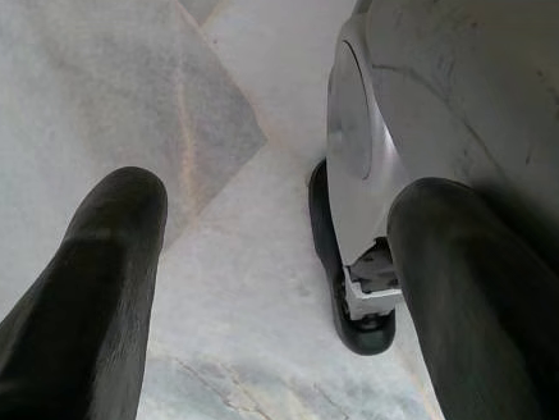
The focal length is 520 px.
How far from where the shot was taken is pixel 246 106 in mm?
534

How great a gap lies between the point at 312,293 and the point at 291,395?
11.5 centimetres

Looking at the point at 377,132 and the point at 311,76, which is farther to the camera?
the point at 311,76

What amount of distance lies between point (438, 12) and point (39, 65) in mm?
515

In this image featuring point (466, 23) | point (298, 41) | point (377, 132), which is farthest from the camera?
point (298, 41)

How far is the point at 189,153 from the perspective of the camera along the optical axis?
541 mm

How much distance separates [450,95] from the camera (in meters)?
0.107

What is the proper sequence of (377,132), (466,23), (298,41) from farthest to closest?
1. (298,41)
2. (377,132)
3. (466,23)

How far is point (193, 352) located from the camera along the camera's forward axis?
568mm

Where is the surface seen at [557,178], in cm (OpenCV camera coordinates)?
(4.0, -0.5, 7.8)

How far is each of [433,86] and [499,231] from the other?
4.8 cm

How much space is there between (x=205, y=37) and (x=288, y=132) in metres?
0.130

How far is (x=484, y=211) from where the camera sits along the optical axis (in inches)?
3.31

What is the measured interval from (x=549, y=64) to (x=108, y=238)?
0.241 feet

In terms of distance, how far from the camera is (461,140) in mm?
103

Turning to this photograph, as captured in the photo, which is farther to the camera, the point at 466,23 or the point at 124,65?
the point at 124,65

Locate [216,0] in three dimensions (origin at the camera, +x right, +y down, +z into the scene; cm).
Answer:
(-6.5, -21.5, 51.9)

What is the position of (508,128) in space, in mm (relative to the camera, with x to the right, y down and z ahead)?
(38, -14, 88)

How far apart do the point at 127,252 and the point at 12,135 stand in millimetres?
549

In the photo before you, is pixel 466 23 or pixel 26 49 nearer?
pixel 466 23

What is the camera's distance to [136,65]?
1.739ft

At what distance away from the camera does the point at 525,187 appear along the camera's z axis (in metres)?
0.084

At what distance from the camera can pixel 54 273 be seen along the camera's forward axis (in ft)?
0.214
